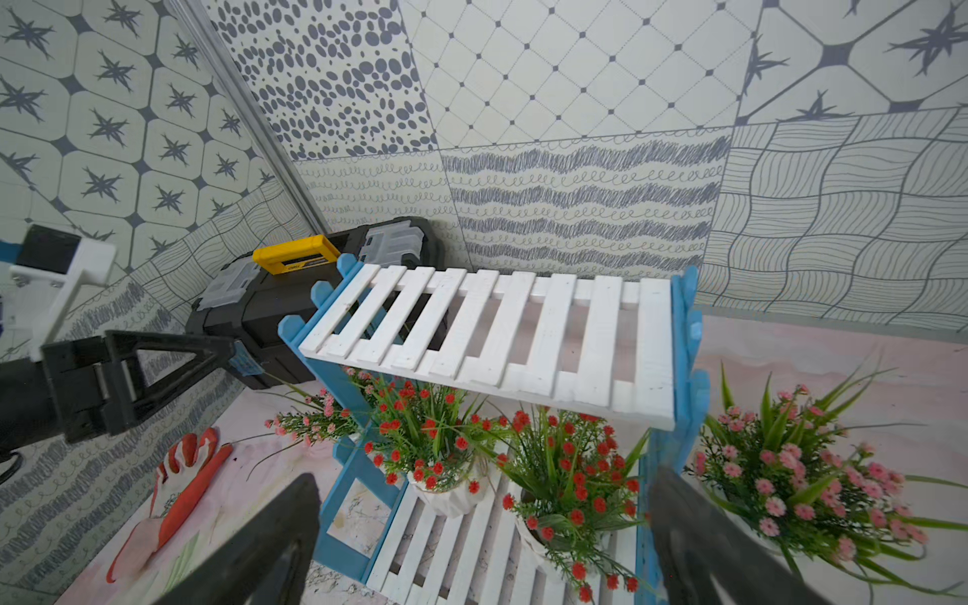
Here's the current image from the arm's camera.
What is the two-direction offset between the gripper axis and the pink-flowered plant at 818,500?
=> right: 9.4 inches, then down: 5.5 inches
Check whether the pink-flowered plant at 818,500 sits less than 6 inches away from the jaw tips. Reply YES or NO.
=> NO
